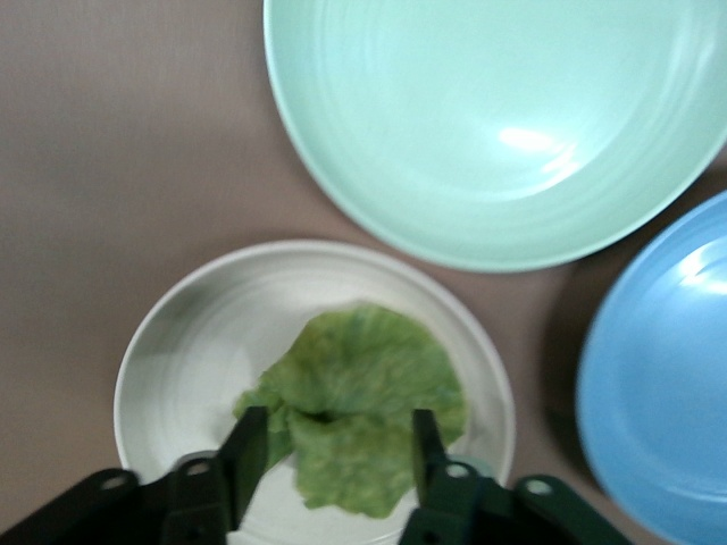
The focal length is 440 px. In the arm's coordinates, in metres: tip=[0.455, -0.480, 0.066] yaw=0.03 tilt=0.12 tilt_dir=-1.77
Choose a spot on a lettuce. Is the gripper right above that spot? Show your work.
Lettuce: pixel (357, 403)
Spot straight below the gripper: (349, 376)
Gap right in the image ≈ 0.004 m
Gap up in the image ≈ -0.015 m
Image right, in the arm's axes = (cos(yaw), sin(yaw)) = (cos(0.03), sin(0.03)) = (1.000, 0.030)
Image up, in the arm's axes = (-sin(yaw), cos(yaw)) = (-0.030, 1.000)
Move = gap right · image right + gap up · image up = 0.004 · (1.000, 0.030) + (-0.015) · (-0.030, 1.000) = (0.004, -0.015) m
Target = tip + move = (0.455, -0.480) + (0.004, -0.015) = (0.459, -0.495) m
Distance to move = √(0.004² + (-0.015)²) = 0.016 m
Lined up (within 0.02 m)? 0.016 < 0.02, so yes
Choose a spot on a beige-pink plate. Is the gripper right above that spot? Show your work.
Beige-pink plate: pixel (194, 329)
Spot straight below the gripper: (349, 376)
Gap right in the image ≈ -0.077 m
Gap up in the image ≈ 0.025 m
Image right, in the arm's axes = (cos(yaw), sin(yaw)) = (cos(0.03), sin(0.03)) = (1.000, 0.030)
Image up, in the arm's axes = (-sin(yaw), cos(yaw)) = (-0.030, 1.000)
Move = gap right · image right + gap up · image up = -0.077 · (1.000, 0.030) + 0.025 · (-0.030, 1.000) = (-0.078, 0.023) m
Target = tip + move = (0.455, -0.480) + (-0.078, 0.023) = (0.377, -0.457) m
Distance to move = √((-0.078)² + 0.023²) = 0.081 m
Lined up (within 0.02 m)? 0.081 ≥ 0.02, so no
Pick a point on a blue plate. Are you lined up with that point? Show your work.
Blue plate: pixel (670, 376)
Spot straight below the gripper: (349, 376)
Gap right in the image ≈ 0.160 m
Gap up in the image ≈ -0.001 m
Image right, in the arm's axes = (cos(yaw), sin(yaw)) = (cos(0.03), sin(0.03)) = (1.000, 0.030)
Image up, in the arm's axes = (-sin(yaw), cos(yaw)) = (-0.030, 1.000)
Move = gap right · image right + gap up · image up = 0.160 · (1.000, 0.030) + (-0.001) · (-0.030, 1.000) = (0.160, 0.004) m
Target = tip + move = (0.455, -0.480) + (0.160, 0.004) = (0.615, -0.476) m
Distance to move = √(0.160² + 0.004²) = 0.160 m
Lined up (within 0.02 m)? 0.160 ≥ 0.02, so no
